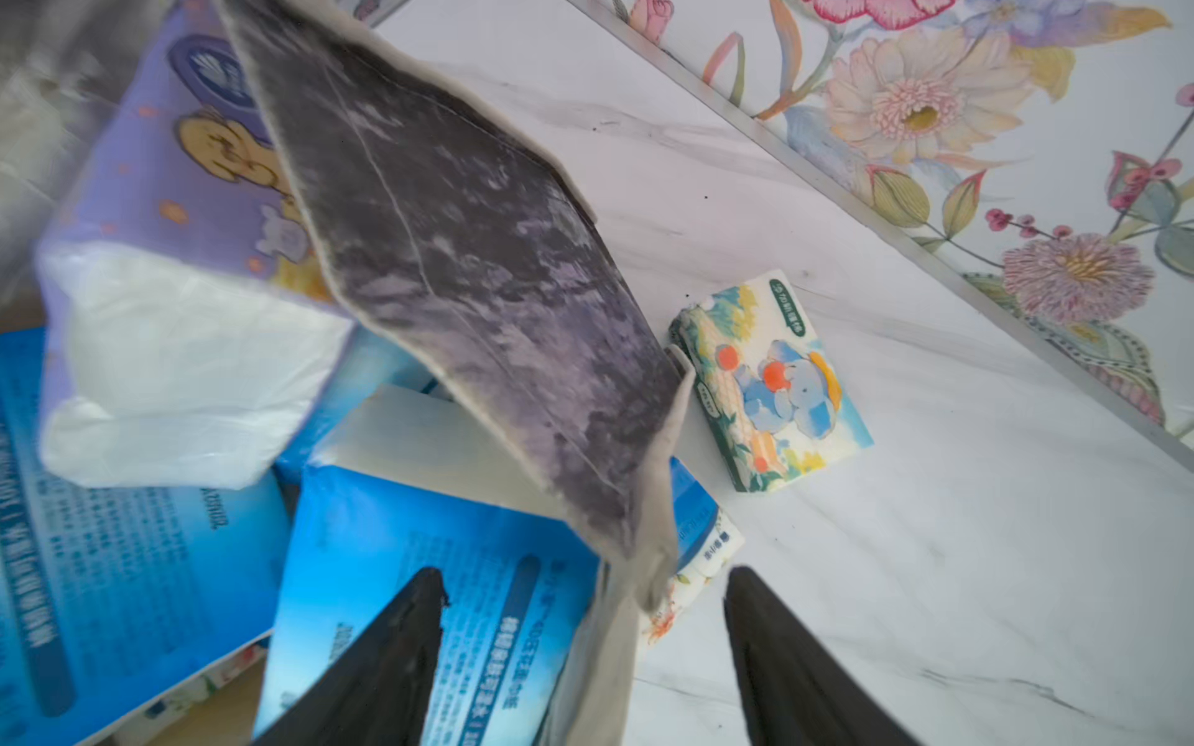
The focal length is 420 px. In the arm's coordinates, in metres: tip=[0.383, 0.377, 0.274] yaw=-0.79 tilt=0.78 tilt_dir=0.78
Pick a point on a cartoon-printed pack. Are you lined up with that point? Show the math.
Cartoon-printed pack: pixel (781, 413)
Spot straight below the gripper: (584, 532)
Offset right in the image ≈ 0.139 m
Offset up in the image ≈ 0.078 m
Image right, in the arm's axes = (cos(yaw), sin(yaw)) = (cos(-0.79), sin(-0.79)) = (0.704, -0.710)
Image up, in the arm's axes = (-sin(yaw), cos(yaw)) = (0.710, 0.704)
Move = offset right × image right + offset up × image up = 0.139 × (0.704, -0.710) + 0.078 × (0.710, 0.704) = (0.153, -0.044) m
New position = tip + move = (0.383, 0.377) + (0.153, -0.044) = (0.536, 0.333) m
Distance to move = √(0.153² + (-0.044)²) = 0.159 m
Lined up (within 0.02 m)? 0.159 ≥ 0.02, so no
